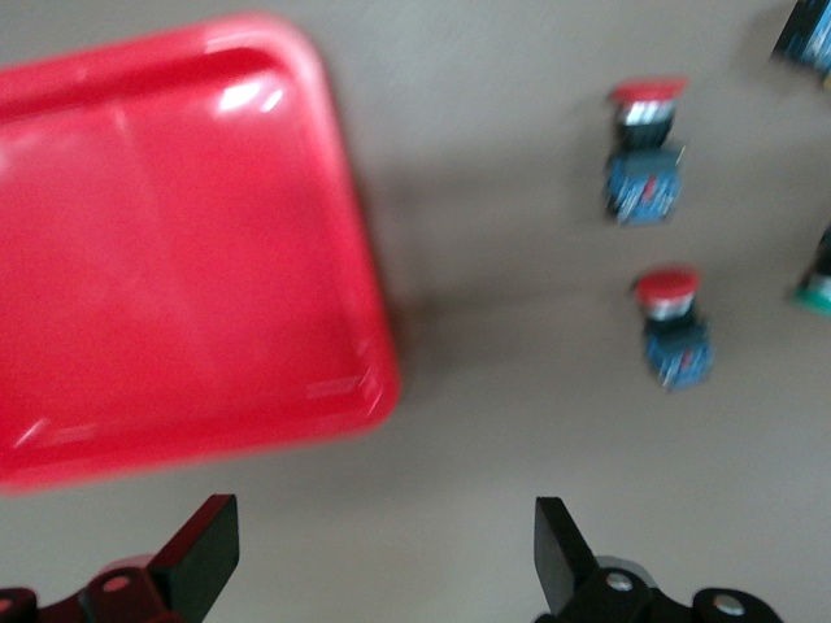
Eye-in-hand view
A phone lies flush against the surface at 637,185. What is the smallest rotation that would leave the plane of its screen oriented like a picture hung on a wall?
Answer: 89°
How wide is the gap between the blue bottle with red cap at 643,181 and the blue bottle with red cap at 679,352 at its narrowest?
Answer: 3.9cm
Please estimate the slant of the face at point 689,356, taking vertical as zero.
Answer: 86°
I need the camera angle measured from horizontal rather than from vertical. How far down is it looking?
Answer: 69°
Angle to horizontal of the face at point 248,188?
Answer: 1°
